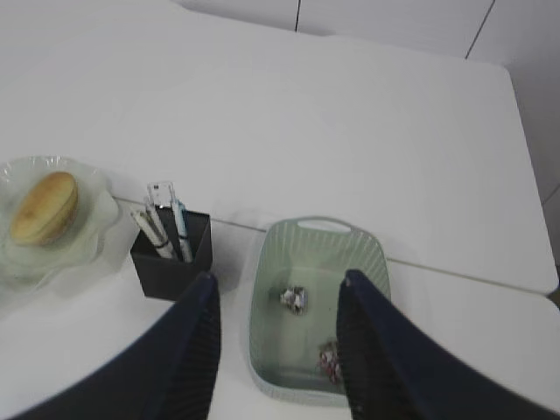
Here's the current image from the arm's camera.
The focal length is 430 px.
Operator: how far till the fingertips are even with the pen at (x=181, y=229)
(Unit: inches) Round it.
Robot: About 13 inches, forward only.
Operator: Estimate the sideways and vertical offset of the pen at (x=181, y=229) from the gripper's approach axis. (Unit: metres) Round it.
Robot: The gripper should go 0.10 metres left and 0.17 metres down.
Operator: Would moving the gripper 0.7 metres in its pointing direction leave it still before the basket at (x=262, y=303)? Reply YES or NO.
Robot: NO
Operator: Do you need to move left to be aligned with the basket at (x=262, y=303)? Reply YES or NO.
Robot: YES
